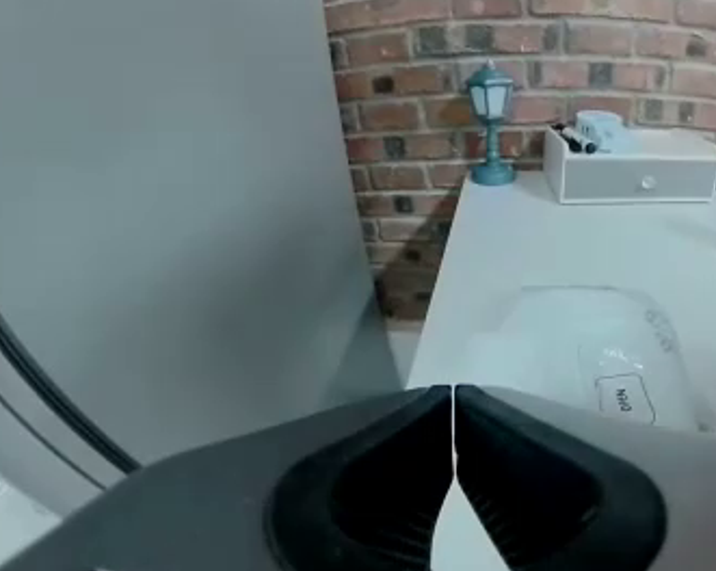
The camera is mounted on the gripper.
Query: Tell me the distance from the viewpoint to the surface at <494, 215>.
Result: The depth is 0.388m.
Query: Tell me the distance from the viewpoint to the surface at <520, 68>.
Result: The depth is 0.391m.
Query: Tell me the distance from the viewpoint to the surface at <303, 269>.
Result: The depth is 0.436m.
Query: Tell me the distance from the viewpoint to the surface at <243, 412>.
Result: The depth is 0.333m.
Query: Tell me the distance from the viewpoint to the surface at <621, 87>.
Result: The depth is 0.341m.
